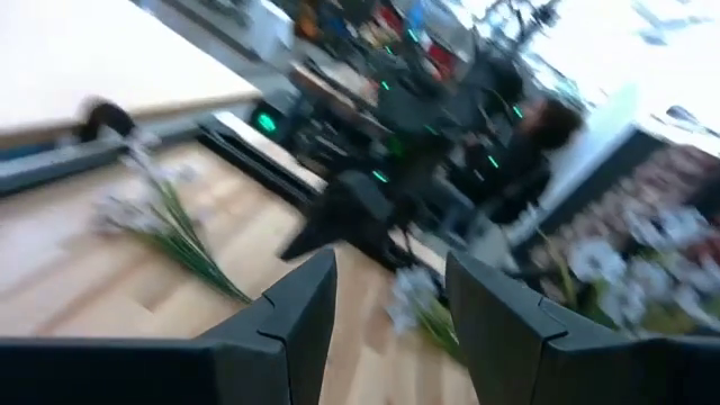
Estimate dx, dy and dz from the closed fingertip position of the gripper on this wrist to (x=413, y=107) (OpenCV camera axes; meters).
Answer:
(0.041, -0.118, 0.260)

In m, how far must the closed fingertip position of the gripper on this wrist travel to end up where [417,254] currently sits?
0.66

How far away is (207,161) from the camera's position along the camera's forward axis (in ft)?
2.02

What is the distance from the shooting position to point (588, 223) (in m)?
3.19

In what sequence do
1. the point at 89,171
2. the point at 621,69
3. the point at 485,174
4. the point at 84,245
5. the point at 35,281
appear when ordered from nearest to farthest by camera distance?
the point at 35,281 < the point at 84,245 < the point at 89,171 < the point at 485,174 < the point at 621,69

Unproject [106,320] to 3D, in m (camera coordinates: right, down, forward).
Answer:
(-0.232, 0.104, 0.326)

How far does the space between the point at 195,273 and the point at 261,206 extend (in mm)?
199

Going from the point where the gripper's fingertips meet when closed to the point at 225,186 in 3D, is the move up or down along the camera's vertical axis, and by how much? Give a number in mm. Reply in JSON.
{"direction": "up", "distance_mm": 50}

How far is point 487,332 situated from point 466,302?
11 millimetres

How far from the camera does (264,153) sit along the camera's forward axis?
2.343ft

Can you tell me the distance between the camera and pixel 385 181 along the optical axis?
418 millimetres

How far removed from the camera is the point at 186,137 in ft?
2.03

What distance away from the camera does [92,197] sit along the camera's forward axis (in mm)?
424

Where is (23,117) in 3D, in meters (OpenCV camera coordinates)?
(-0.434, -0.112, 0.461)

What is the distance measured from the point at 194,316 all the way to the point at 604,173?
382.9 cm

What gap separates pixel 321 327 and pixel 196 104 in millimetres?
807

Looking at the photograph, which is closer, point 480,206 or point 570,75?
point 480,206

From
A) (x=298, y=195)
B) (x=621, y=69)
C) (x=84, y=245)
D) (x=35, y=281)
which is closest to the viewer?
(x=35, y=281)

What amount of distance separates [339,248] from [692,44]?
4445 mm

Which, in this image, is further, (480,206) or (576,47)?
(576,47)

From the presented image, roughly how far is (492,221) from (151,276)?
2070 millimetres

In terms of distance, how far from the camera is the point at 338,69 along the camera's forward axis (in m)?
2.02

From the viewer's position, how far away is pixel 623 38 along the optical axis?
3.64 metres

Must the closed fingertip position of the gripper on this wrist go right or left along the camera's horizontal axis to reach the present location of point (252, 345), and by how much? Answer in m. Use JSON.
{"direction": "left", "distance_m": 0.027}

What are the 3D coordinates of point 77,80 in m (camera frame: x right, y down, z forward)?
(-0.469, -0.205, 0.592)

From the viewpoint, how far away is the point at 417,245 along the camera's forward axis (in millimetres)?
798

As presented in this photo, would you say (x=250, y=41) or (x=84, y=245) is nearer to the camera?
(x=84, y=245)
